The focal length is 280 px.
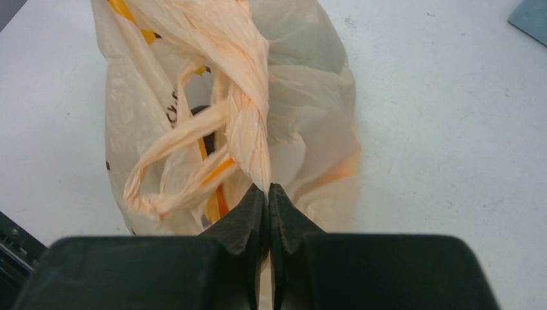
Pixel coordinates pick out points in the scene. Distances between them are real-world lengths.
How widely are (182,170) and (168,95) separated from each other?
5.2 centimetres

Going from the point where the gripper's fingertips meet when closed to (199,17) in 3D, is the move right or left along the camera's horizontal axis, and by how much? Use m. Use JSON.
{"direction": "left", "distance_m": 0.034}

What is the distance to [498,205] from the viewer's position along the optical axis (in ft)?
0.961

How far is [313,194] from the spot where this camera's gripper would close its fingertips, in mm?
158

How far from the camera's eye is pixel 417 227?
0.296 metres

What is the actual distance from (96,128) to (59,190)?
91 mm

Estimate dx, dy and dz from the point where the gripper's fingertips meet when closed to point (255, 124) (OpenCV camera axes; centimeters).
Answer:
(-0.5, -3.3, -0.9)

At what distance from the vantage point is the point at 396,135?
1.064 ft

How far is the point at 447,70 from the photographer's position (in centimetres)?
33.8

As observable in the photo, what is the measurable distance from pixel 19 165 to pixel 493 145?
592mm

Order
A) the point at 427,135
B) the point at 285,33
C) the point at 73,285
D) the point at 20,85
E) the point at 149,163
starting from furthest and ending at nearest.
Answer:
the point at 20,85
the point at 427,135
the point at 285,33
the point at 149,163
the point at 73,285

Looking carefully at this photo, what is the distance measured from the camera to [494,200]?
0.966ft

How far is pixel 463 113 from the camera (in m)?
0.322

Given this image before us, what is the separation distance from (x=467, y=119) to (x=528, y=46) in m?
0.124

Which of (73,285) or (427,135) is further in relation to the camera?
(427,135)

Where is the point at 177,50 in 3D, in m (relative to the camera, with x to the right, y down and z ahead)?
(-0.058, -0.064, 0.171)

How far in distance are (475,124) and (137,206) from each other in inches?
13.98

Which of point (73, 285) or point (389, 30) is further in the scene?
point (389, 30)

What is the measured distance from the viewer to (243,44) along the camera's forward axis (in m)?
0.142

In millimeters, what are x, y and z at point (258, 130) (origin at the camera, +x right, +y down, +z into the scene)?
(-6, -12, 139)

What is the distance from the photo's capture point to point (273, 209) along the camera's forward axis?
4.08 inches

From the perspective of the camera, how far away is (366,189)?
1.026 feet

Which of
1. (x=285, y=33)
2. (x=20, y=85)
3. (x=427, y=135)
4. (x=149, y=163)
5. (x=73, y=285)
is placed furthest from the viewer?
(x=20, y=85)

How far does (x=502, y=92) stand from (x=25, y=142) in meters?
0.614

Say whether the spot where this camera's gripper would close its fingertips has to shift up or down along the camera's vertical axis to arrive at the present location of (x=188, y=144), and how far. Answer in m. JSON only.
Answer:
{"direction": "up", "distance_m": 0.024}

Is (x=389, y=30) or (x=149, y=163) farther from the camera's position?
(x=389, y=30)

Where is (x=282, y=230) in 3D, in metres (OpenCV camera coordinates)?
(0.003, 0.022, 0.083)
